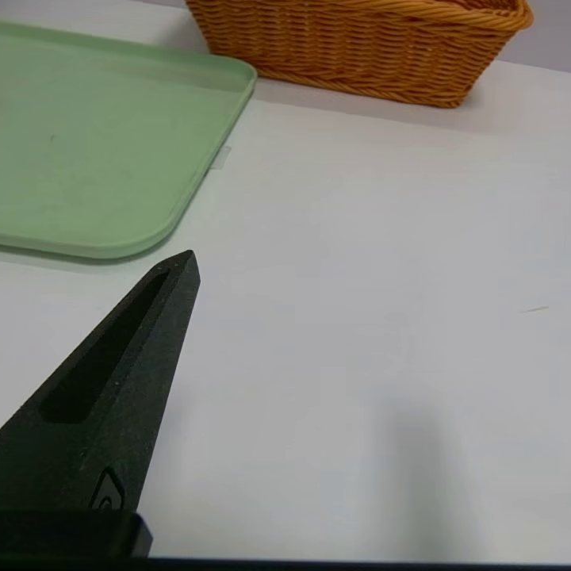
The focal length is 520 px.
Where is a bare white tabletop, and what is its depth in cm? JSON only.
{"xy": [393, 238], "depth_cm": 30.6}
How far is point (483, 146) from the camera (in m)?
0.41
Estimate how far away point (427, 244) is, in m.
0.31
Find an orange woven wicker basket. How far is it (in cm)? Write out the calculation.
Pixel: (362, 47)
Edges: (216, 54), (497, 54)
Apparent size = 497 - 216 = 281 px
Physical size ≈ 23.4 cm
Distance = focal length × physical size / apparent size = 520 × 23.4 / 281 = 43.3 cm
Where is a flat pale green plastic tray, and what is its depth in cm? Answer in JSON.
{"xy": [13, 143], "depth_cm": 31.9}
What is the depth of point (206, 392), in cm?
21.1
